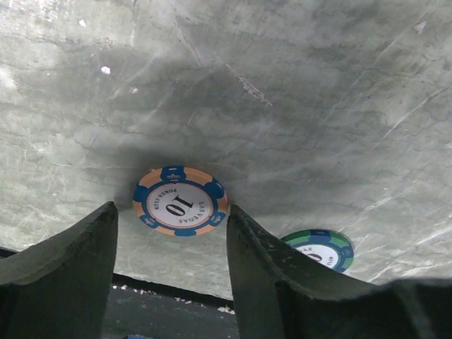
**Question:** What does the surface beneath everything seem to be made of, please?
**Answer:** Something like scuffed concrete

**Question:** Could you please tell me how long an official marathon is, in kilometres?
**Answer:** About 42.195 kilometres

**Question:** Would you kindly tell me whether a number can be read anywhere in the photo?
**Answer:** Yes, the number 10 can be read.

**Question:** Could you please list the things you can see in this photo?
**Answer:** I can see a blue-and-orange poker chip, a partly hidden green-and-blue chip, two black gripper fingers, a scuffed grey surface and a dark strip along the bottom.

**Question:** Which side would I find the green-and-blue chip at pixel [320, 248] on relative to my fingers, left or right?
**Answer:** right

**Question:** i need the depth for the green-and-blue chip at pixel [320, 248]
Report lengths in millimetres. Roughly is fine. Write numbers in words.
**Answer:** one hundred sixty millimetres

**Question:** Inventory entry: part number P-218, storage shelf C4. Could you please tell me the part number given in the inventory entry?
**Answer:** P-218

